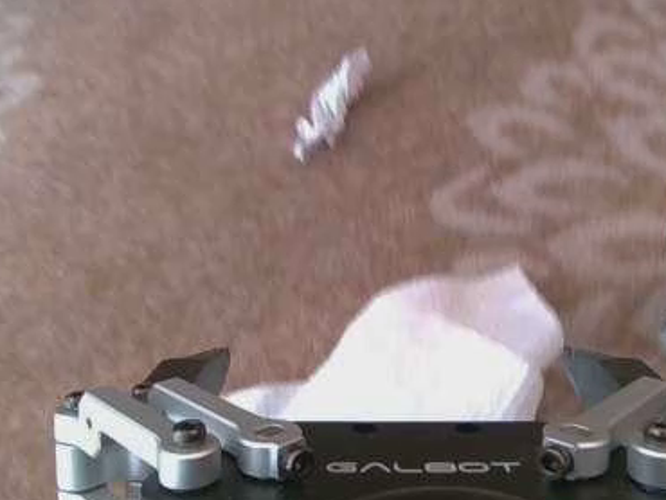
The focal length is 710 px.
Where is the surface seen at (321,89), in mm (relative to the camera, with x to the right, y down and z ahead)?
(-7, -101, 438)

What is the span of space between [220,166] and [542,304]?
0.210m

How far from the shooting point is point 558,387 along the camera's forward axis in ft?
0.953

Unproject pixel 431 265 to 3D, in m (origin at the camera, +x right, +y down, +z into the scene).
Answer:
(0.047, 0.007, 0.341)

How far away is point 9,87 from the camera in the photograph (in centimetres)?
53.3

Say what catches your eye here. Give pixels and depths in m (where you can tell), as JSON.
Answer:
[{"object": "small scrap", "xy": [330, 105], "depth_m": 0.404}, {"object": "white tissue", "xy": [425, 348]}]

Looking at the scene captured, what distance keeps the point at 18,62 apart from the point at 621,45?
44.3cm

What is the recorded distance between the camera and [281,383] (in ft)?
1.069

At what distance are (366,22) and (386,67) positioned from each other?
0.053 m

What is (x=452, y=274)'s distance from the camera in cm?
33.5

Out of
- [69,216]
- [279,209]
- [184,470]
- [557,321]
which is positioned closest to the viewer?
[184,470]

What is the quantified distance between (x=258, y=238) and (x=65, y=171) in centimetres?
15.9

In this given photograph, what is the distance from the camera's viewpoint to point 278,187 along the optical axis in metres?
0.398

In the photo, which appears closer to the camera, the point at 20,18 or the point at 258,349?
the point at 258,349

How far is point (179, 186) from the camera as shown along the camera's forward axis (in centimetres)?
42.1

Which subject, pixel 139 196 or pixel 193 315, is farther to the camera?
pixel 139 196

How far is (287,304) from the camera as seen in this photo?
350 millimetres

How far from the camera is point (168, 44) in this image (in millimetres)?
513
